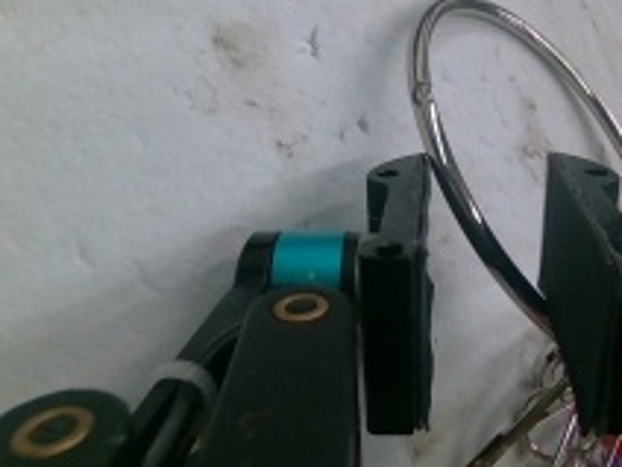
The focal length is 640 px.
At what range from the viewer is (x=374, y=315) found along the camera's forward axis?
0.072 metres

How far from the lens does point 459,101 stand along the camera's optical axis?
0.131 metres

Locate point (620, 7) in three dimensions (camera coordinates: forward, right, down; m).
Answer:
(0.191, 0.101, -0.074)

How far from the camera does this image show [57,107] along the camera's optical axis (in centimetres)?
8.6

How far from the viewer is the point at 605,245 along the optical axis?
71 mm

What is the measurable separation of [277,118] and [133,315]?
1.49 inches

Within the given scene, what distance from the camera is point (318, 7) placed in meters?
0.115

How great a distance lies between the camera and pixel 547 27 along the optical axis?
16.0 cm

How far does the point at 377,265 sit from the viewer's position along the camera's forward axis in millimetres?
70

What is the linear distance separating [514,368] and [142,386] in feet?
0.231

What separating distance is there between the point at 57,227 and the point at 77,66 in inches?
0.86

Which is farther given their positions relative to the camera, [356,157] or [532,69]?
[532,69]

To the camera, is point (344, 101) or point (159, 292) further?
point (344, 101)

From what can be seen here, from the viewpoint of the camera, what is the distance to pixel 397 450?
0.100 meters

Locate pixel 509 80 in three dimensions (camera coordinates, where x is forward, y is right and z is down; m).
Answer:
(0.143, 0.047, -0.036)

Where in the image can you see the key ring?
(500, 148)

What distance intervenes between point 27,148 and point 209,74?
0.028m
